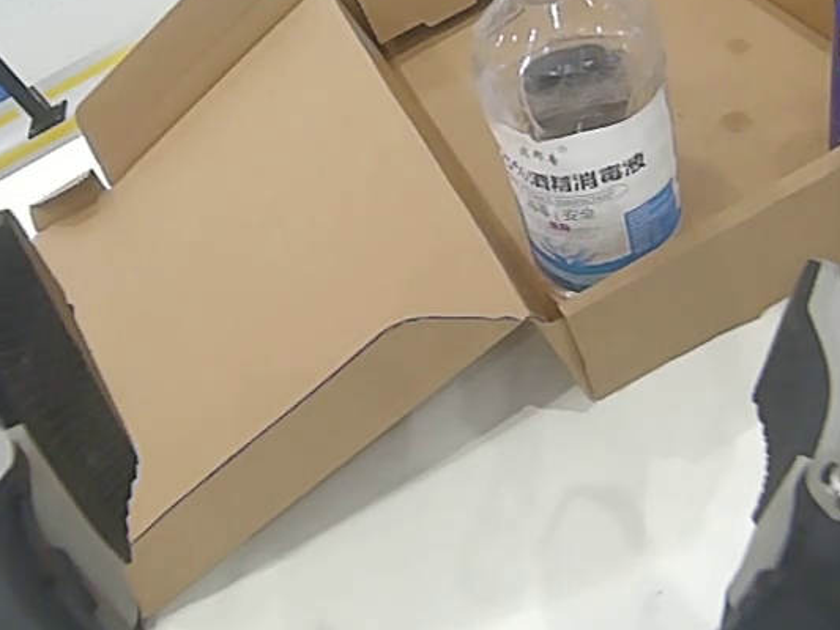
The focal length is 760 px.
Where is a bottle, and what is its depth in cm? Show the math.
Location: (564, 54)
Endpoints: (484, 106), (662, 45)
Apparent span = sqrt((662 - 484)^2 + (106 - 45)^2) = 188 px
Real span: about 5.9 cm
Distance = focal length * real span / apparent span = 760 * 5.9 / 188 = 23.9 cm
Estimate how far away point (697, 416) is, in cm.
29.1
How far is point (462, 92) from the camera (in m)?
0.463
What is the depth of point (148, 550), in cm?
28.1
